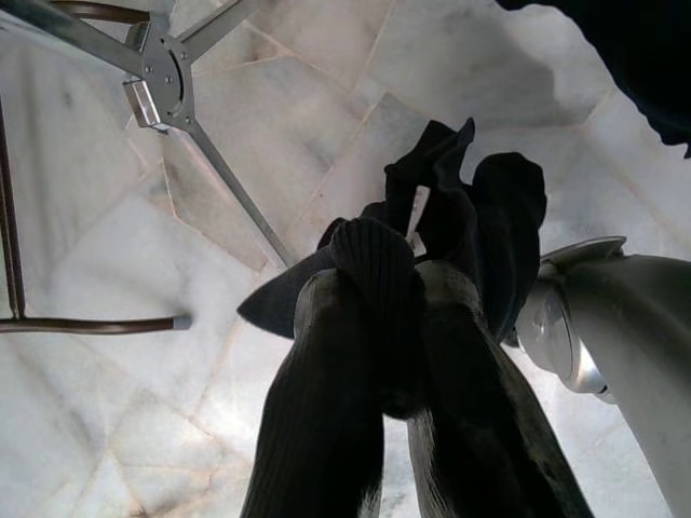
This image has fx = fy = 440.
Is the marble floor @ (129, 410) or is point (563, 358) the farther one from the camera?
the marble floor @ (129, 410)
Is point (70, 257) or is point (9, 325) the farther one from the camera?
point (70, 257)
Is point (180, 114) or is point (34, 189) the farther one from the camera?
point (34, 189)
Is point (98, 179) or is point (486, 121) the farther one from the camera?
point (98, 179)
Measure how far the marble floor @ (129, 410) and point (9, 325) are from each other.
roughly 0.253 metres
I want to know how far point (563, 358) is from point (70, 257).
roughly 0.839 metres
